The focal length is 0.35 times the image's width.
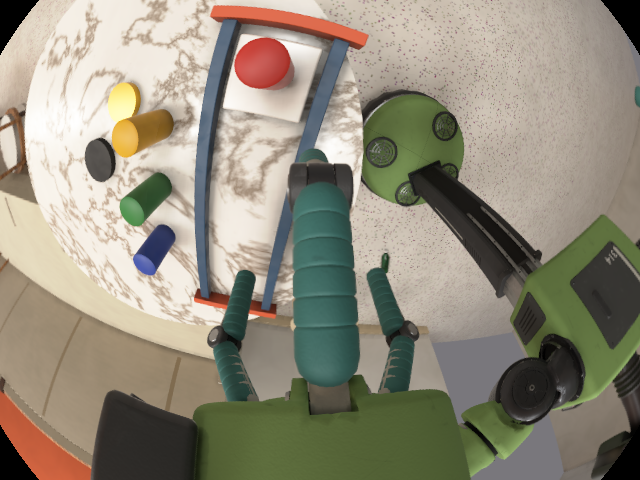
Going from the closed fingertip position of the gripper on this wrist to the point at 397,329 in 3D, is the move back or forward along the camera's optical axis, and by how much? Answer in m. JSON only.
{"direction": "back", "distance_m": 0.018}

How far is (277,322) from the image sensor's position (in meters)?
1.807

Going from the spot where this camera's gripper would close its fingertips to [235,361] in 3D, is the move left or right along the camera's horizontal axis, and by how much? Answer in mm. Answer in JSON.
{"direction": "left", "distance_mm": 36}

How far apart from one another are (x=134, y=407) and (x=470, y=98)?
1.473 metres

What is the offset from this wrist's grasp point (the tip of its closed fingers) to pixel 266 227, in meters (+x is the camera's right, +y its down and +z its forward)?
(-0.098, -0.030, 0.290)

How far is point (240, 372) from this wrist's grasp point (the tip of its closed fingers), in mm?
78

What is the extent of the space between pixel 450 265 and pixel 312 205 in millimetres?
1959

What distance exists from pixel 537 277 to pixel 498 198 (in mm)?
1507

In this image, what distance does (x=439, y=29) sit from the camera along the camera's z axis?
2.111 ft

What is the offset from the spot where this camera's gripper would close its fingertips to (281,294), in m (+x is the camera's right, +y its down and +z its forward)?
(-0.092, 0.132, 0.412)

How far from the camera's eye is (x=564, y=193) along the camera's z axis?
123.8cm

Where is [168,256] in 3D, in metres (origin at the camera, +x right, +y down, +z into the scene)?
(-0.364, 0.040, 0.449)

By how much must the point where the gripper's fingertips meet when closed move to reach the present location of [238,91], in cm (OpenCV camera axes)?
(-11.1, -21.7, 12.2)

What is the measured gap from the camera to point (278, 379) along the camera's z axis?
142.7 centimetres

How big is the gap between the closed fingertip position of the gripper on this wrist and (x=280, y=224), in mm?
268

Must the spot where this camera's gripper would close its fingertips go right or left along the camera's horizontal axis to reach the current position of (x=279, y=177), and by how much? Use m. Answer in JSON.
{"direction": "left", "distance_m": 0.064}

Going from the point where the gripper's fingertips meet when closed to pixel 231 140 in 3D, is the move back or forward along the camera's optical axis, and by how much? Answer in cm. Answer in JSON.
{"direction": "forward", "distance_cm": 18.4}

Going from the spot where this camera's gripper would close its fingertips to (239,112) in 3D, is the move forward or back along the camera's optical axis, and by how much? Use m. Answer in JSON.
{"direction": "forward", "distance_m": 0.158}

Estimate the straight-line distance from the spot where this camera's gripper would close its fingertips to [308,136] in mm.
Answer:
230

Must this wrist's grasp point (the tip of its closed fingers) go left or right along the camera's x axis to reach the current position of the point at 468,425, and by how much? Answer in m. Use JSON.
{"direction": "right", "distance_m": 0.194}
